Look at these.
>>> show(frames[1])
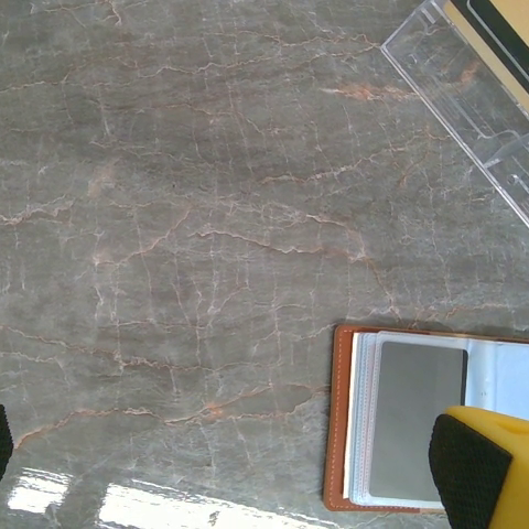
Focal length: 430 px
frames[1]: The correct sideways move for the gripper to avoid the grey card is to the left.
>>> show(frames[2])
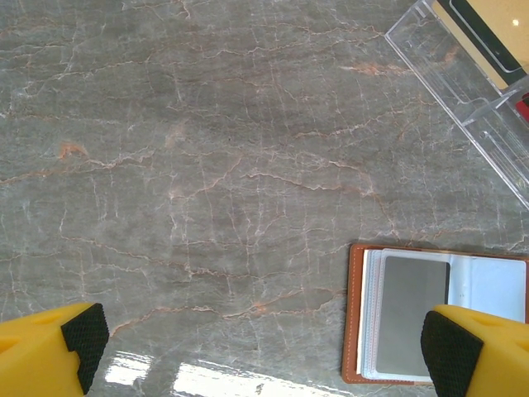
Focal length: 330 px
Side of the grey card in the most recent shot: right.
